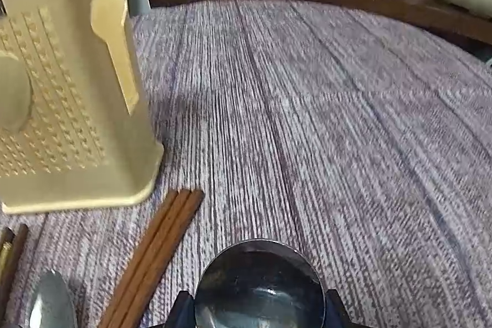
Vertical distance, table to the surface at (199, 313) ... 4.0cm
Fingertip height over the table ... 2.6cm
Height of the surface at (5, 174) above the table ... 3.6cm
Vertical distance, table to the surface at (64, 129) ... 6.2cm
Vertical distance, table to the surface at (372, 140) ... 0.0cm
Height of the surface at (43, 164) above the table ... 4.1cm
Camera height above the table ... 14.8cm
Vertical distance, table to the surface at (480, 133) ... 0.0cm
